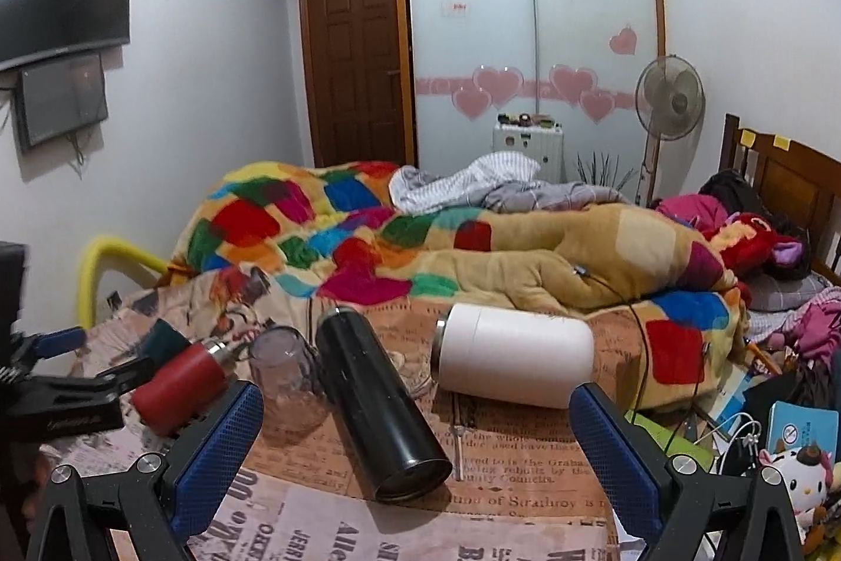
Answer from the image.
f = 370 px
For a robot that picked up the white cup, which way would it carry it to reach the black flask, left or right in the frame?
left
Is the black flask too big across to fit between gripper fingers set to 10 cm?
no
